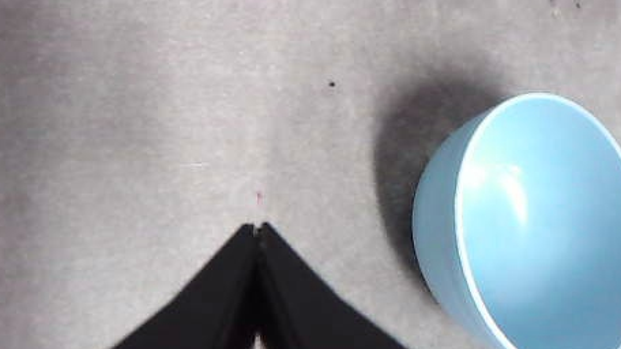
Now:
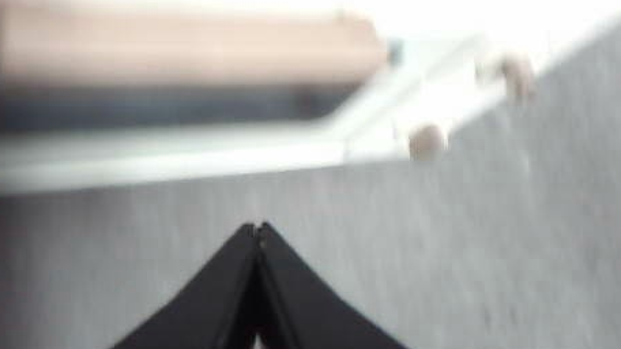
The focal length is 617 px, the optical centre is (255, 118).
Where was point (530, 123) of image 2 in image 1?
out of view
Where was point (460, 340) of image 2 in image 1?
[522, 11]
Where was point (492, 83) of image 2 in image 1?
out of view
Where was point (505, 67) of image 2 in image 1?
out of view
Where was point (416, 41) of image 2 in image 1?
out of view
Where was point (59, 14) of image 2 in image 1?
out of view
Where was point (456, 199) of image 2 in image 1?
out of view
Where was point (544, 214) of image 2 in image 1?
out of view
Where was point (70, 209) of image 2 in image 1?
out of view
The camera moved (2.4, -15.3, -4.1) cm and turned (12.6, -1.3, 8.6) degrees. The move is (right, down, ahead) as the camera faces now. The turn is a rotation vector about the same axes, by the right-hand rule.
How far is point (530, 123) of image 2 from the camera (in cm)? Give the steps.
Match in image 1: out of view, so can't triangulate
Depth by eye ≈ 53.4 cm
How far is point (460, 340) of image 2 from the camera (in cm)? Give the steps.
Match in image 1: (522, 11)
Lens distortion: small
Corrected for the turn = (522, 11) rotated by (-12.6, 1.3, -8.6) degrees = (524, 108)
Shift in y = 108 - 340 = -232 px
Pixels from centre = 108 - 118 = -10 px
Depth = (focal length × move down - pixels from centre × move ahead) / shift = (617 × (-15.3) - (-10) × (-4.1)) / (-232) = (-9440.1 - 41) / (-232) = -9481.1 / (-232) = 40.9 cm
